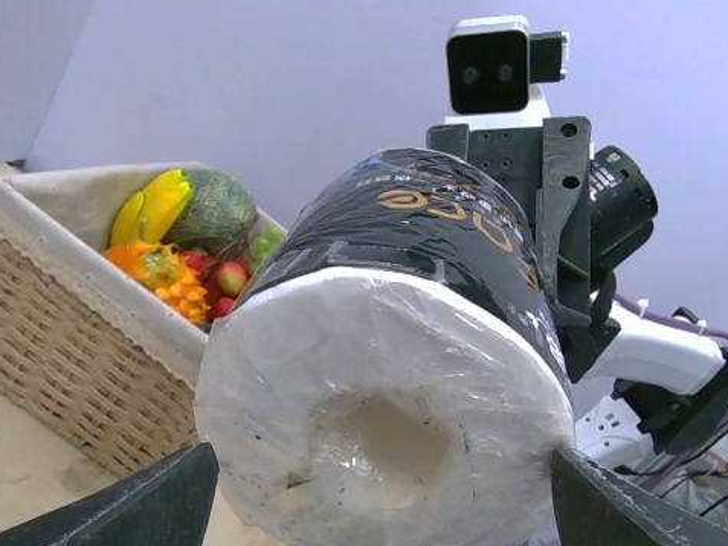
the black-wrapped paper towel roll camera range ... 147 mm
